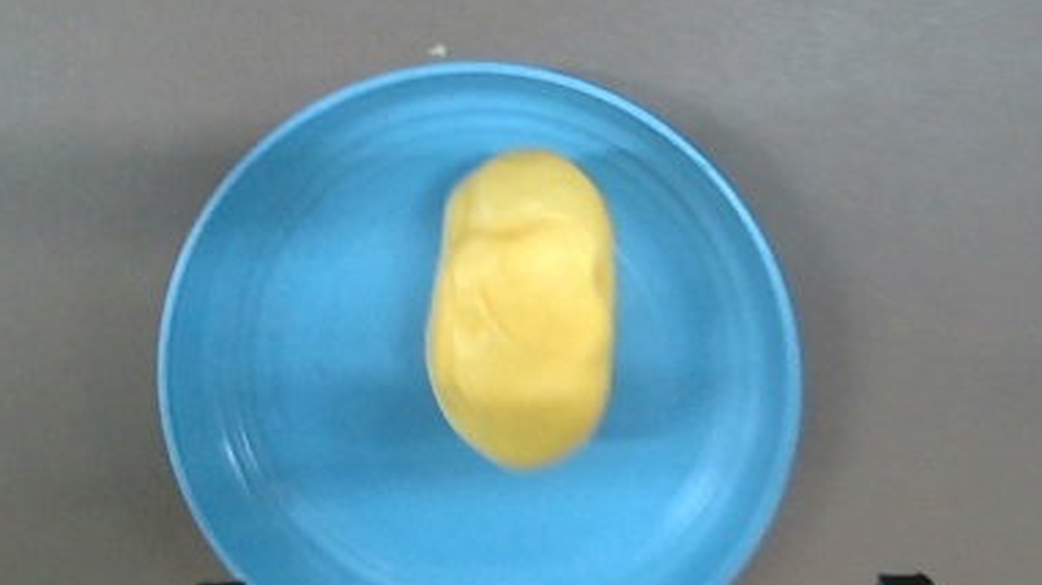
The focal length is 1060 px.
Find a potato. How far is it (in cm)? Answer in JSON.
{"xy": [521, 307], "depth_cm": 30.0}
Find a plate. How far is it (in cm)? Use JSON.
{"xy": [274, 373], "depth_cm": 34.0}
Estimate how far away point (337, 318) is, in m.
0.340
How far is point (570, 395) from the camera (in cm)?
30.3
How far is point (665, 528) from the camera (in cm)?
34.1
